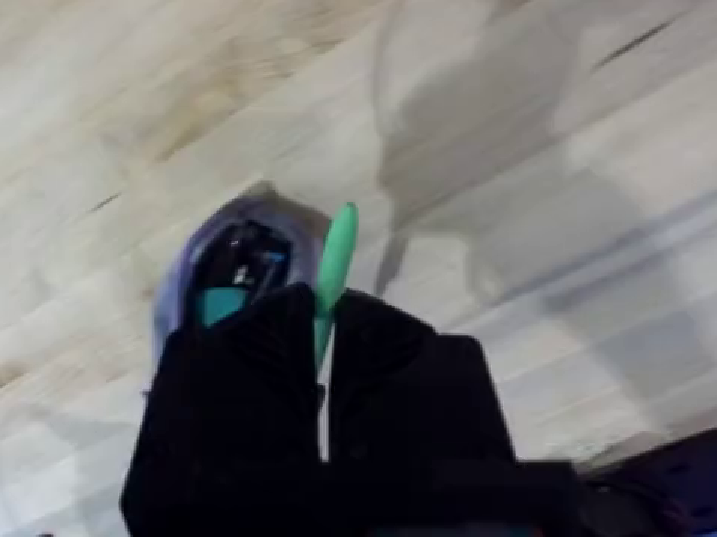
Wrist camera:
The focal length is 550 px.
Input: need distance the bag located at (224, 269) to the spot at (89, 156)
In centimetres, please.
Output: 16.0 centimeters
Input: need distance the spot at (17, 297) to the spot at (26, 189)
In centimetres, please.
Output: 10.4 centimeters
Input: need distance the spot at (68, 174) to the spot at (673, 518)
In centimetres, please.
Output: 54.0 centimeters
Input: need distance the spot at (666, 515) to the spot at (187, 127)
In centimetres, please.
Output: 46.2 centimeters
